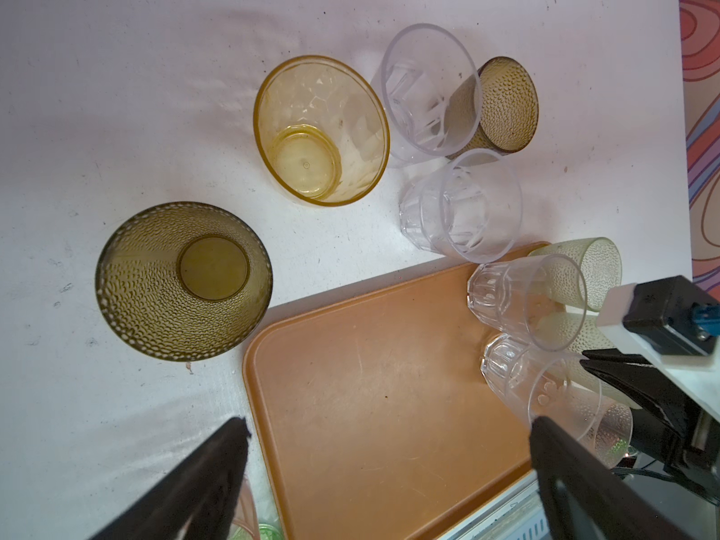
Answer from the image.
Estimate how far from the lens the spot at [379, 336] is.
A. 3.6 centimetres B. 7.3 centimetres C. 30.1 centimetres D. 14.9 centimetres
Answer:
C. 30.1 centimetres
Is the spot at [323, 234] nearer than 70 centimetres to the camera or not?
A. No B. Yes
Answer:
B. Yes
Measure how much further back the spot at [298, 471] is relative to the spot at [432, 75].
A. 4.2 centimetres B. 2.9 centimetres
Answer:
A. 4.2 centimetres
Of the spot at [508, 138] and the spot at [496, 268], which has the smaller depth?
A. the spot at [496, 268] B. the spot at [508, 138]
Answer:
B. the spot at [508, 138]
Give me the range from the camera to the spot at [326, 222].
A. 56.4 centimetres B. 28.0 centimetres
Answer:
B. 28.0 centimetres
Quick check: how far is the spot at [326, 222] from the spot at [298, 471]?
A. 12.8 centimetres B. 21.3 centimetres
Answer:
B. 21.3 centimetres
